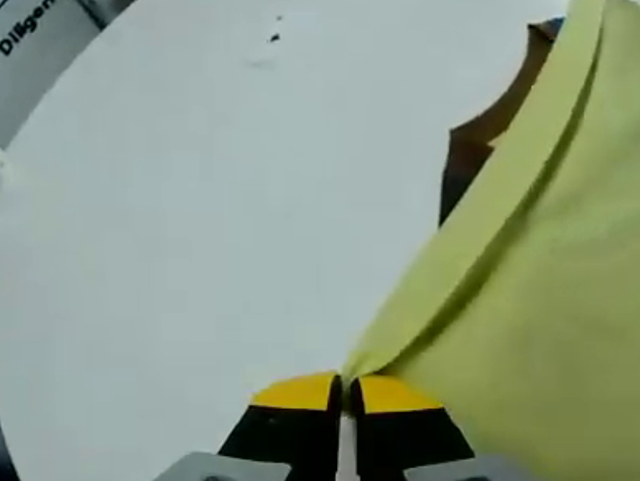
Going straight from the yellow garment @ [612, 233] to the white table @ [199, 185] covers 226 mm.
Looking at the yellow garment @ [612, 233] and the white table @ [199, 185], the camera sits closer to the yellow garment.
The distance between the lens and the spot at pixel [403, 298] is 129 mm.
